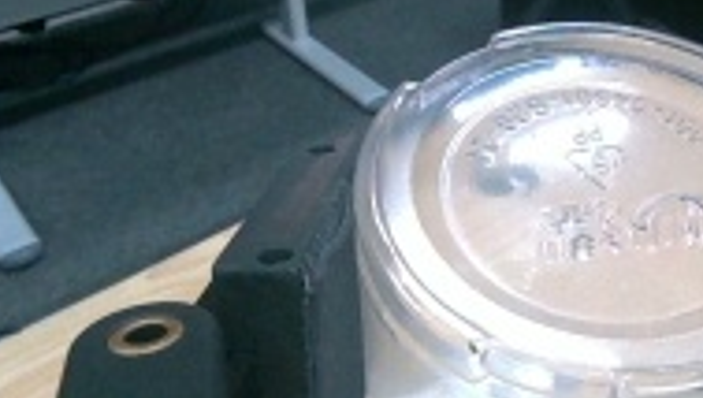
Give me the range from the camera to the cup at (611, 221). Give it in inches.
Approx. 3.3 in.
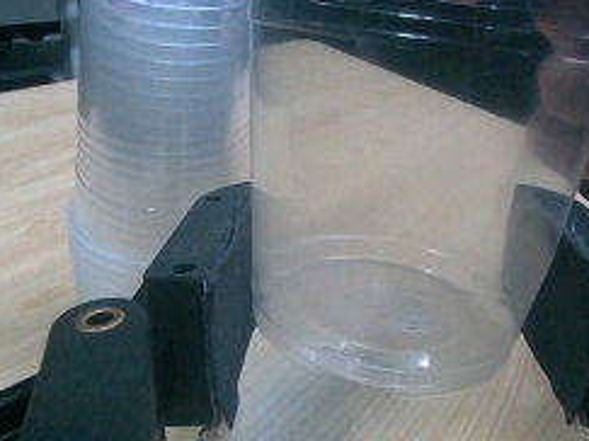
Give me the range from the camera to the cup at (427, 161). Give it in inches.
Approx. 2.8 in.
